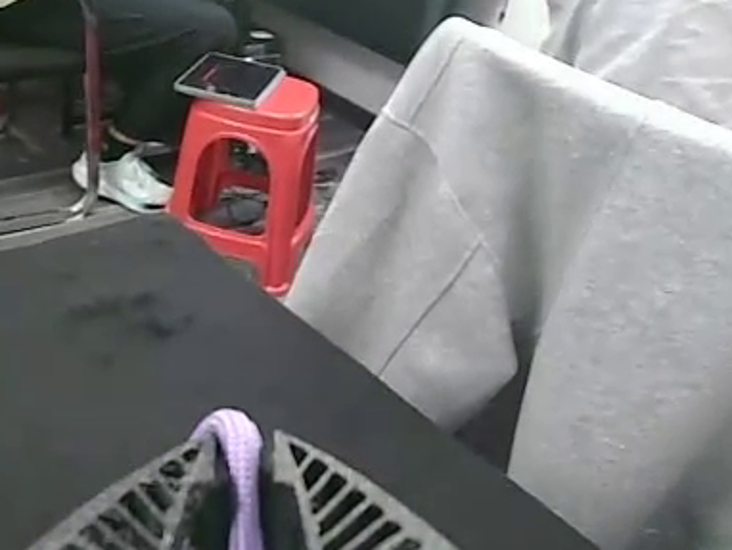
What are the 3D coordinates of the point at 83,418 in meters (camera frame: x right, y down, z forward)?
(-0.207, 0.105, 0.616)

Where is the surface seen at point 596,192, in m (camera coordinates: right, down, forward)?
(0.175, -0.062, 0.678)

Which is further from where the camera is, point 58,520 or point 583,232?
point 583,232

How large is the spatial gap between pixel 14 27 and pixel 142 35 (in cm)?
29.1

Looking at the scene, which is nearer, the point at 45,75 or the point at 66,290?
the point at 66,290

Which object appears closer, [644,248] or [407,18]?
[644,248]

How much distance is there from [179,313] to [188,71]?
1.39 meters

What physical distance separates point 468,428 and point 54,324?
0.39 metres

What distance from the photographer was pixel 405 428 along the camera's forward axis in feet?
2.14

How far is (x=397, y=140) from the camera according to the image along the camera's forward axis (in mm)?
767

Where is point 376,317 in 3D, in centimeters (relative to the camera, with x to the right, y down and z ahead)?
(1.0, 4.1, 83.3)

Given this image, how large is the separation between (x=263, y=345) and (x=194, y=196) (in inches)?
54.00

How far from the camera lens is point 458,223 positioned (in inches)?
29.86

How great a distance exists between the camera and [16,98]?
2.67m

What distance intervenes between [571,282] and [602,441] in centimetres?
12.8

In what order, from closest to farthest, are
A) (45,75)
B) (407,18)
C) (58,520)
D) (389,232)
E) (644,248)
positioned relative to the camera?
(58,520)
(644,248)
(389,232)
(45,75)
(407,18)

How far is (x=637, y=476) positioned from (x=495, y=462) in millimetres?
148

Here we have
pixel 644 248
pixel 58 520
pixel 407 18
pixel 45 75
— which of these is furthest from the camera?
pixel 407 18

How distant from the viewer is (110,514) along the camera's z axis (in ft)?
0.36

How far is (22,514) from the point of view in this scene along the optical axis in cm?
53.3

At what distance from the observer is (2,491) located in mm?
545

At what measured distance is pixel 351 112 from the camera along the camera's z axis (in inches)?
117.02

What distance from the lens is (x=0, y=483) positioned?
1.809 ft
